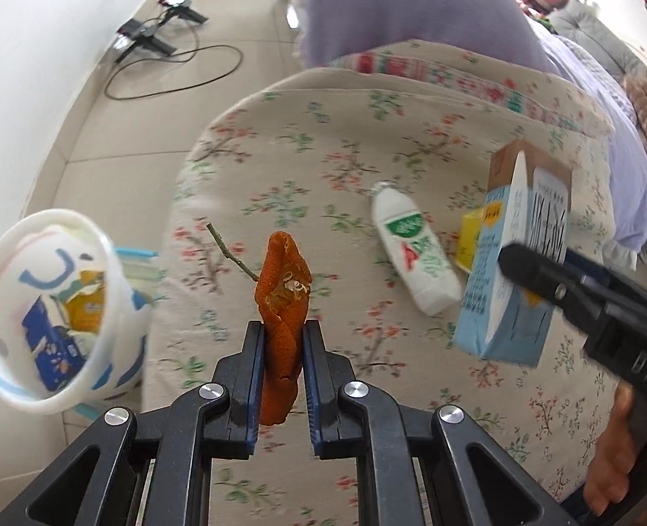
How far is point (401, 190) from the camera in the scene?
0.302 m

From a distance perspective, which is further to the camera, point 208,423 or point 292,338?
point 292,338

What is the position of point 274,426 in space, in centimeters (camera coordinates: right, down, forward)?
(-3.1, 11.4, 19.2)

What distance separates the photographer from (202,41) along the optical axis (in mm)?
865

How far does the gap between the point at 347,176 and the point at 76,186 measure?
66.8 centimetres

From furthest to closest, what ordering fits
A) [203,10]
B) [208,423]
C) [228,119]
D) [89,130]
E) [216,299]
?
[203,10]
[89,130]
[228,119]
[216,299]
[208,423]

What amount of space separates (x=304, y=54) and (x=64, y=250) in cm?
34.4

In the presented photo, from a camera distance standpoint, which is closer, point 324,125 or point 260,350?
point 260,350

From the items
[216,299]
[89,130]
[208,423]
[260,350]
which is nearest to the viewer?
[208,423]

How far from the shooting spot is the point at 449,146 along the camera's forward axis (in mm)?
269

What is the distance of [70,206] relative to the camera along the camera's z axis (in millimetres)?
531

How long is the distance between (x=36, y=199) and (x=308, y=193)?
2.073ft

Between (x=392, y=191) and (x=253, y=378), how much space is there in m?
0.214

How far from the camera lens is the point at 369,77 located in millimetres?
242

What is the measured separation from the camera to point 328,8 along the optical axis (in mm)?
212

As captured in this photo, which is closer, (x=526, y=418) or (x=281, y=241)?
(x=281, y=241)

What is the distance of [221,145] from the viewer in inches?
10.52

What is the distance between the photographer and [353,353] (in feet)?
0.747

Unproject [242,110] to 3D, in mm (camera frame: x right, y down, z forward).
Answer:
(-75, -147, 267)

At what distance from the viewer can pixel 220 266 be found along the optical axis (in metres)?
0.227

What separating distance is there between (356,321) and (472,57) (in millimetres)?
257

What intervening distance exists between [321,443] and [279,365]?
45 mm

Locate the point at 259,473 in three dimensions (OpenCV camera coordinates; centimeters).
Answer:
(-3.9, 14.6, 17.6)
